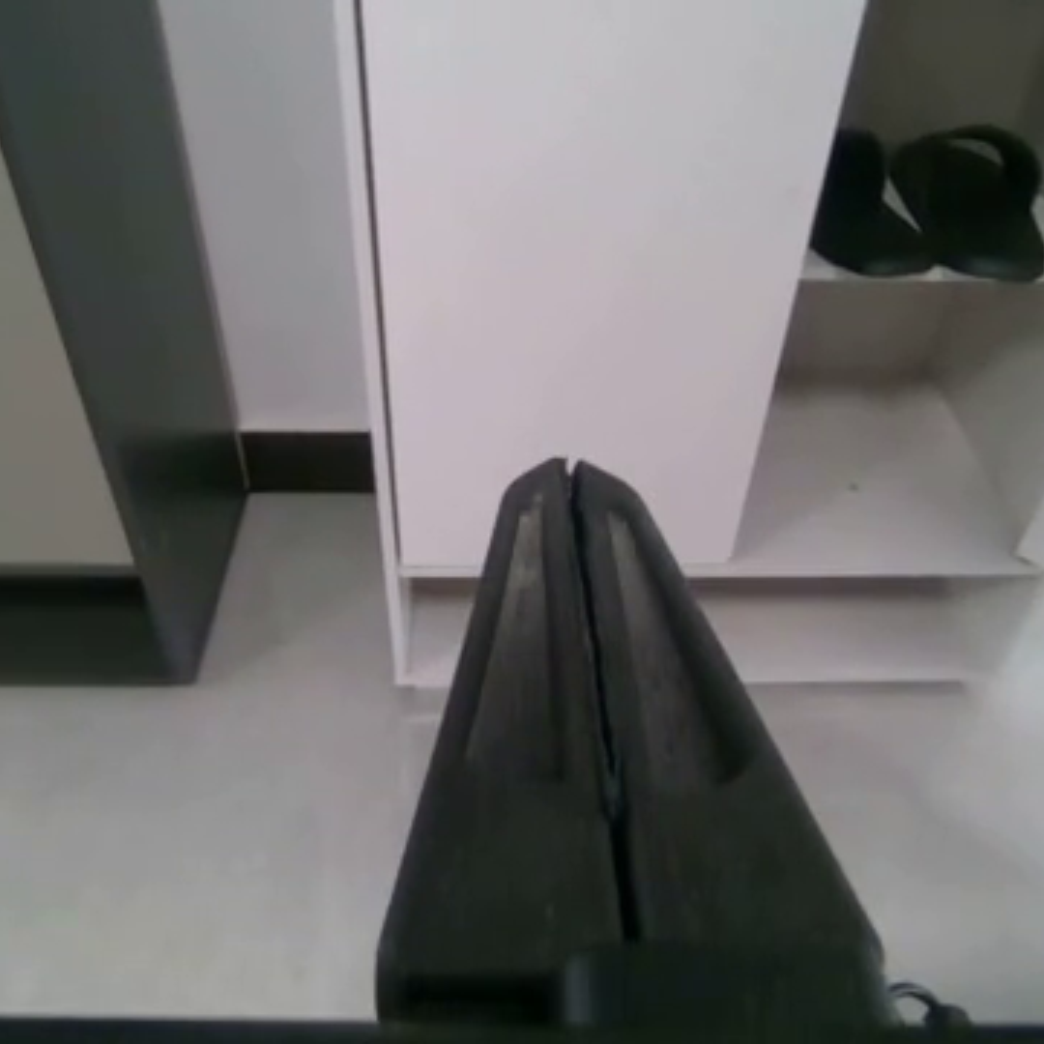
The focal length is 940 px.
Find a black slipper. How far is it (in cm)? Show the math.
Pixel: (964, 172)
Endpoints: (908, 210), (1032, 200)
Apparent size = √((1032 - 908)² + (210 - 200)²) = 124 px
True size ≈ 8.3 cm
Distance from the camera = focal length × true size / apparent size = 940 × 8.3 / 124 = 62.9 cm
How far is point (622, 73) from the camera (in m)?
0.481
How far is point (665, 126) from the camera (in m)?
0.498
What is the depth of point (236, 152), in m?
0.783
